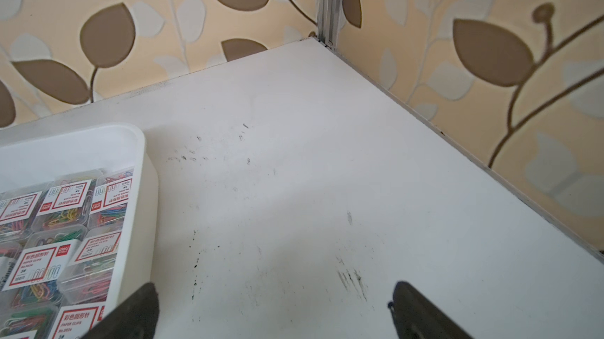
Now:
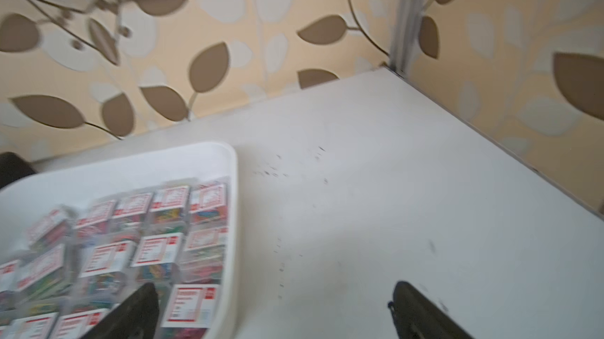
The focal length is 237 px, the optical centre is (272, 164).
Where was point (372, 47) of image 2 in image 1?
[299, 15]
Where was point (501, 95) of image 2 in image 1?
[413, 63]
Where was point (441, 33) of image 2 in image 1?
[361, 0]
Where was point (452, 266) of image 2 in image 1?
[366, 235]
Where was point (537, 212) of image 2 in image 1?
[438, 173]
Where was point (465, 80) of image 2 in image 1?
[383, 49]
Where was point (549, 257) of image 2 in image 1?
[446, 214]
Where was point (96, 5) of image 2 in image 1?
out of view
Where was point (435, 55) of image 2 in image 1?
[359, 25]
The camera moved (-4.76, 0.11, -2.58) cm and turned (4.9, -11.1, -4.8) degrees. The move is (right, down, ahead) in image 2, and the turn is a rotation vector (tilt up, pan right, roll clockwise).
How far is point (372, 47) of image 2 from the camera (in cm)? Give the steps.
In image 1: (299, 15)
Lens distortion: small, but non-square pixels can throw off triangulation
Estimated depth ~ 54.9 cm
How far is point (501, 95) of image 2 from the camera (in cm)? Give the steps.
In image 1: (413, 63)
Lens distortion: small, but non-square pixels can throw off triangulation
Estimated depth ~ 37.5 cm
